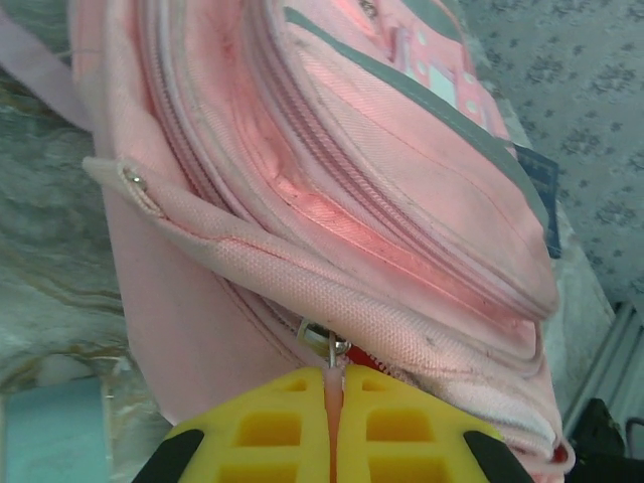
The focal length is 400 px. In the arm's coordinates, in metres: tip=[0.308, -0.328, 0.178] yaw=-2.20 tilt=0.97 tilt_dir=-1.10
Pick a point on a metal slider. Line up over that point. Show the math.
Metal slider: pixel (327, 337)
Where the gripper would land: (172, 394)
Offset right in the picture ≈ -0.001 m
Offset up in the picture ≈ 0.012 m
Picture right, in the arm's axes = (cos(yaw), sin(yaw)) = (cos(-2.20), sin(-2.20)) = (-0.589, -0.808)
Picture up, in the arm's axes = (-sin(yaw), cos(yaw)) = (0.808, -0.589)
Move = offset right * picture right + offset up * picture up = -0.001 * (-0.589, -0.808) + 0.012 * (0.808, -0.589) = (0.010, -0.006) m
Target = tip + move = (0.308, -0.328) + (0.010, -0.006) = (0.318, -0.334) m
Length of the move = sqrt(0.010^2 + (-0.006)^2) = 0.012 m
Already lined up (within 0.02 m)? 0.012 < 0.02, so yes
